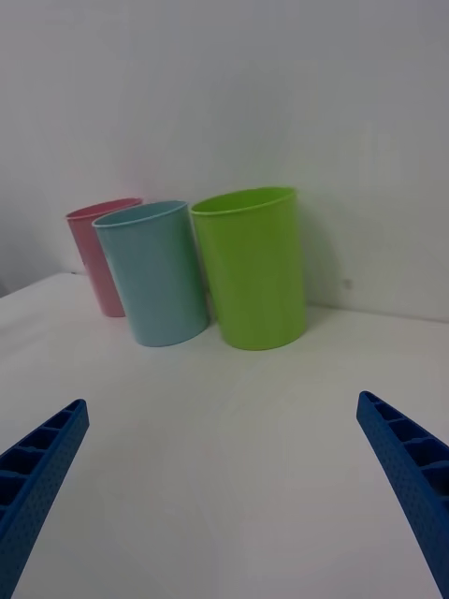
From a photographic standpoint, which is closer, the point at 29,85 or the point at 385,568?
the point at 385,568

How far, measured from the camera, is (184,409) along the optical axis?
47.6 centimetres

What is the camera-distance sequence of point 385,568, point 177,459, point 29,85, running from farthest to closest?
1. point 29,85
2. point 177,459
3. point 385,568

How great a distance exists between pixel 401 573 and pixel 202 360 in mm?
354

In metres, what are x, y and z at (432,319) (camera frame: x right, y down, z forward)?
(0.307, 0.025, 0.529)

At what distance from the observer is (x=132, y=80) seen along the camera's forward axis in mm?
634

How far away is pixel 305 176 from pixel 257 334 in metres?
0.24

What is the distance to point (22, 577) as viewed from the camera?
0.33 m

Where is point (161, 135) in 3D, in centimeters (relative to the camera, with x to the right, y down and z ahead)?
(-10.6, -29.9, 65.6)

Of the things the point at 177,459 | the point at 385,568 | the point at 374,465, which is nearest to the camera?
the point at 385,568

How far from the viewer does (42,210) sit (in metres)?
1.06

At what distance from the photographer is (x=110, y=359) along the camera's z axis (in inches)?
24.42

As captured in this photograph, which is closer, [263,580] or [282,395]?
[263,580]

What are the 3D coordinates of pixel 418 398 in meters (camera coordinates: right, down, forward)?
(0.221, 0.107, 0.407)

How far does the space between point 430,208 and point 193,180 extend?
38.8 cm

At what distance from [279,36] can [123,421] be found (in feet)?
1.74

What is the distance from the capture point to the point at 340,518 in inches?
12.39

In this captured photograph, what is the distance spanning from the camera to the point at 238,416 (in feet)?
1.46

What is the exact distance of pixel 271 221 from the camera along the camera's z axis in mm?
465

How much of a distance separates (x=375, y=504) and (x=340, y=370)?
0.19 meters

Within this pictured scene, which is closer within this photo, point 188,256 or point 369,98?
point 369,98

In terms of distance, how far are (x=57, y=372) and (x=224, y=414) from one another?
32.5 cm

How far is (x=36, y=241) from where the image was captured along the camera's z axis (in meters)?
1.17
